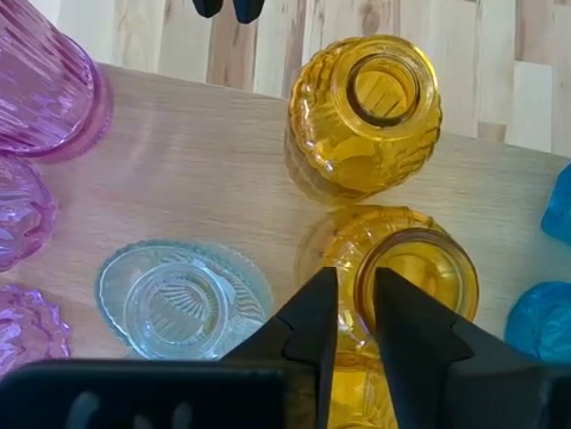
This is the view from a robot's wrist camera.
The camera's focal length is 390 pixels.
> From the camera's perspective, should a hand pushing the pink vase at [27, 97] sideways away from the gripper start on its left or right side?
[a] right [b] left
a
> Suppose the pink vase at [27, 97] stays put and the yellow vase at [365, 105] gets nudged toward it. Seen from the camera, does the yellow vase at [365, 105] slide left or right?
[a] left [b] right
a
